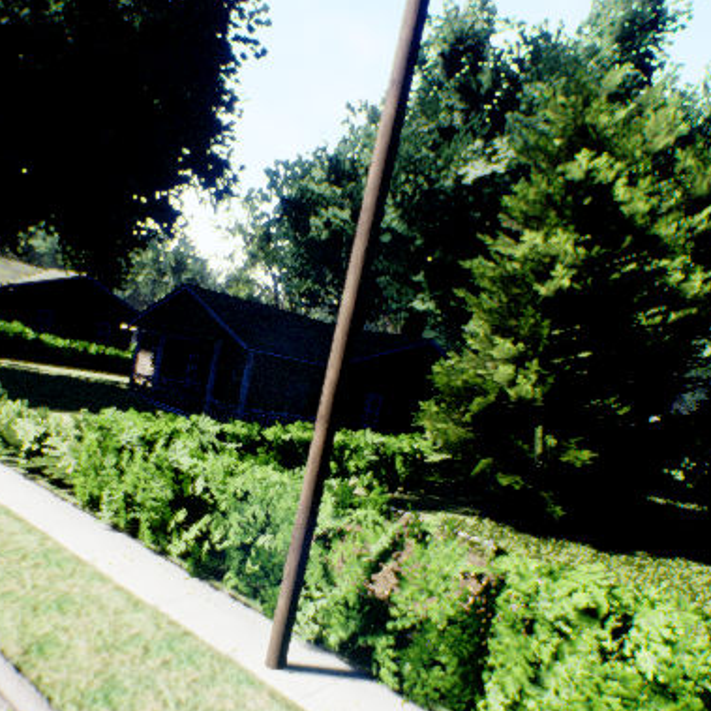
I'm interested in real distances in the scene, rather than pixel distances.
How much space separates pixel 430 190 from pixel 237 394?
557 inches

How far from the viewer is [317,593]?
6.54 metres

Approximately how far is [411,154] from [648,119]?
12.2m

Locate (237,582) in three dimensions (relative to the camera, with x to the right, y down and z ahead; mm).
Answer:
(-1562, 3000, 7451)

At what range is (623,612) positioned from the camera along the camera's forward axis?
5.69m

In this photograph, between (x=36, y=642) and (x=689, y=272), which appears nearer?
(x=36, y=642)

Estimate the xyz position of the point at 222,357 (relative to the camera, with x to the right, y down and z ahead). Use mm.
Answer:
(-7677, 198, 33745)

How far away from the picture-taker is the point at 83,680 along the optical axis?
15.5 ft

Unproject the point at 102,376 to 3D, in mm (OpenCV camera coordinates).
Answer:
(-17146, 1403, 38798)

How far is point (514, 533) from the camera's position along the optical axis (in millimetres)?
16289

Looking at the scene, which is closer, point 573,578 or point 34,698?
point 34,698

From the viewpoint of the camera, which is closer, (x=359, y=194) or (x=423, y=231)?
(x=423, y=231)

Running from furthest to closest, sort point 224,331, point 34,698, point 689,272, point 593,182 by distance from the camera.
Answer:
point 689,272
point 224,331
point 593,182
point 34,698

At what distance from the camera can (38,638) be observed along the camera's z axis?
5181 millimetres

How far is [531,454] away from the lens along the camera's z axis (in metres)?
16.4

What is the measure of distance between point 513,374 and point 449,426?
2270mm

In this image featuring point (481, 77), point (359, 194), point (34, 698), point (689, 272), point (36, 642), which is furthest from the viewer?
point (359, 194)

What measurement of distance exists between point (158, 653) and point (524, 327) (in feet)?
44.3

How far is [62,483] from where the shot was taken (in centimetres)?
1054

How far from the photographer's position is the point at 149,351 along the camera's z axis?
131ft

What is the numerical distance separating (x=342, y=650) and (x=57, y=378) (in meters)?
29.6

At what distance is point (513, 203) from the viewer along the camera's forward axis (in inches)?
725

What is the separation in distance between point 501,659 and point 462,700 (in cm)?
118
